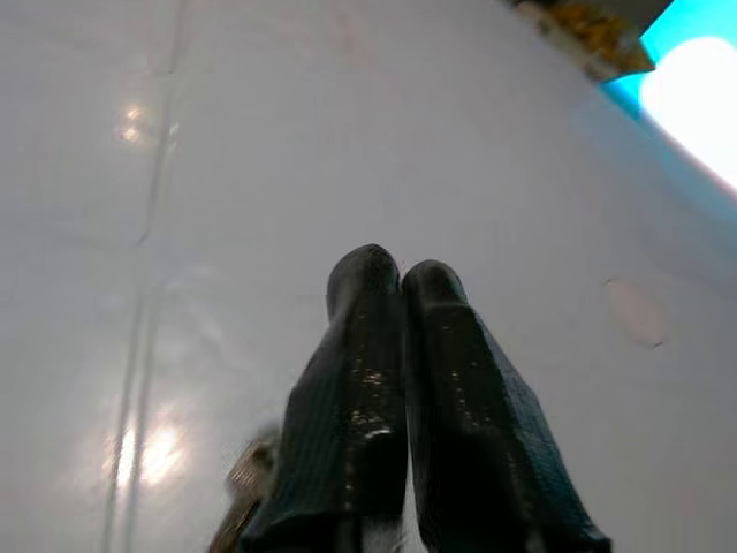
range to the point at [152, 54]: 243 millimetres
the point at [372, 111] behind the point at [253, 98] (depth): 49 millimetres
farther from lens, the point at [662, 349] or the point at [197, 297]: The point at [662, 349]
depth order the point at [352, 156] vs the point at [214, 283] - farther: The point at [352, 156]
